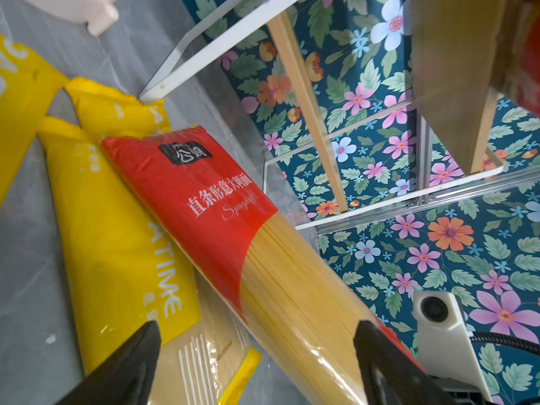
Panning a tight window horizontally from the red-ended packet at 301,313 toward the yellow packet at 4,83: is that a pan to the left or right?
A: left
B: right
A
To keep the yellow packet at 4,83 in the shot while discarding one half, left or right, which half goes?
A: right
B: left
A
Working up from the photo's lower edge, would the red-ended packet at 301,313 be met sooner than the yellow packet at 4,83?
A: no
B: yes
B
